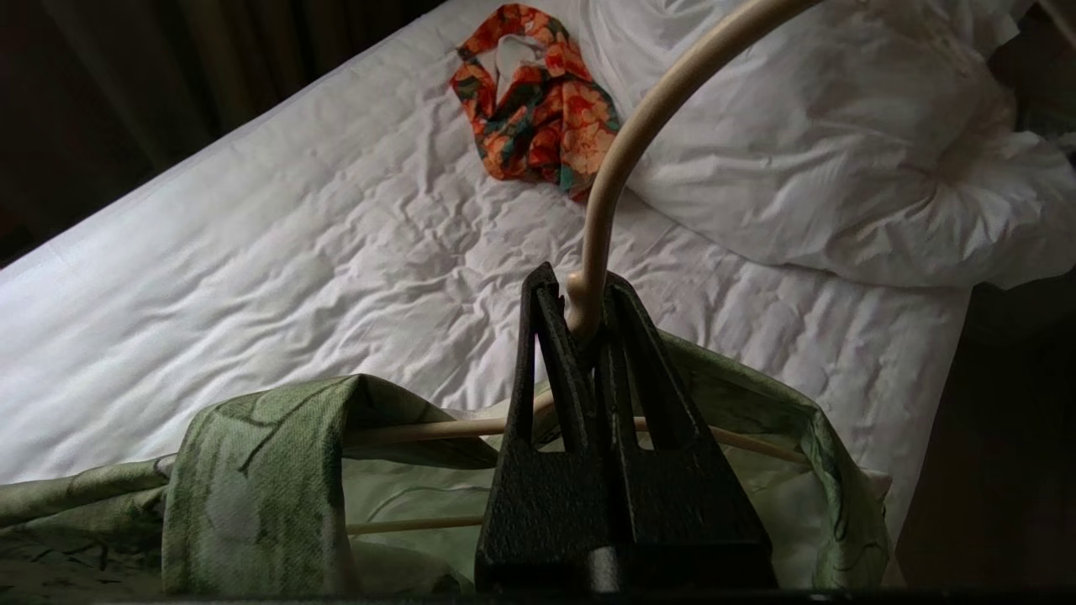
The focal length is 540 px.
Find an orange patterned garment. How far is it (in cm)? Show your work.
Pixel: (547, 127)
Endpoints: (476, 144), (589, 74)
Apparent size = √((589 - 476)² + (144 - 74)²) = 133 px
Physical size ≈ 22.5 cm
Distance = focal length × physical size / apparent size = 540 × 22.5 / 133 = 91.4 cm
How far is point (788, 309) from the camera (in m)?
0.835
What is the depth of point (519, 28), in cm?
101.5
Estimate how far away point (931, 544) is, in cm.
130.0
